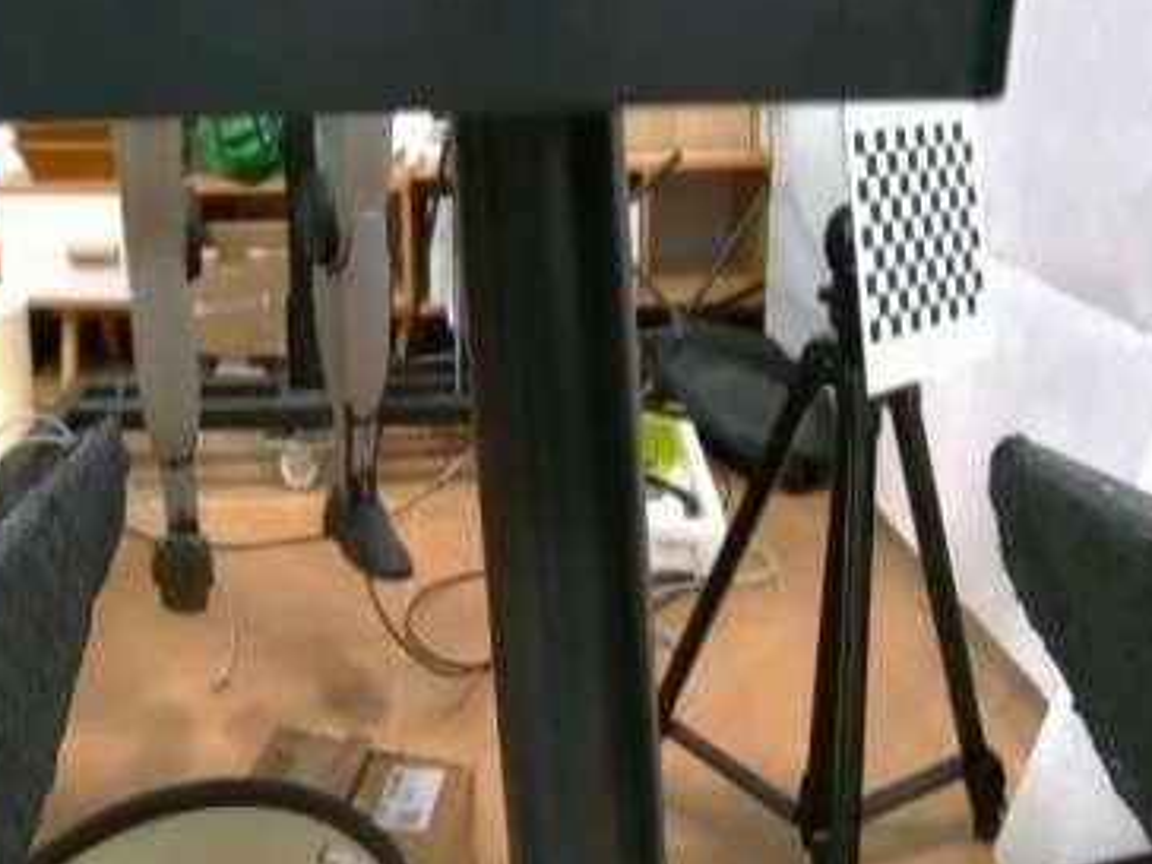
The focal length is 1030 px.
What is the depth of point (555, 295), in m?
0.26
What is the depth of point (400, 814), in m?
0.93
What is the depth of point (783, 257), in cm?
212.2
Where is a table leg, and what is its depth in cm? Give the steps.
Position in the image: (561, 634)
Edge pixels: (493, 628), (647, 617)
Apparent span = sqrt((647 - 493)^2 + (628 - 617)^2) = 154 px
Real span ≈ 4.4 cm
Depth = focal length * real span / apparent span = 1030 * 4.4 / 154 = 29.4 cm
